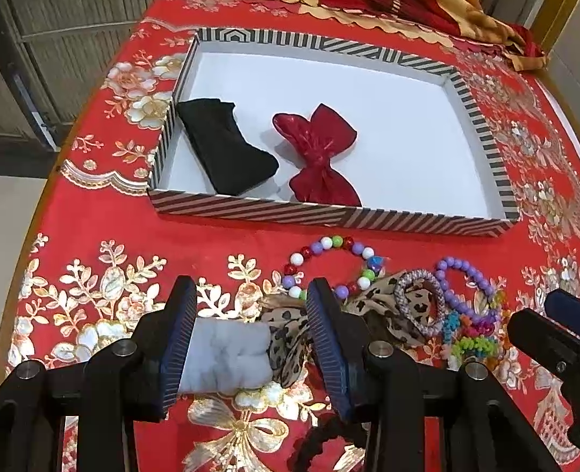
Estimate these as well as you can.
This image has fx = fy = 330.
Operator: Is the distance from the camera to point (144, 282) greater than the distance to point (362, 148)?
A) Yes
B) No
Robot: B
Operator: Can you tell how far point (288, 173) is from the camera?
A) 46.9 cm
B) 28.3 cm
Robot: B
Operator: Depth of point (233, 120) from the viewer?
A) 28.8 cm
B) 61.8 cm
C) 284.9 cm
D) 132.7 cm
Robot: A
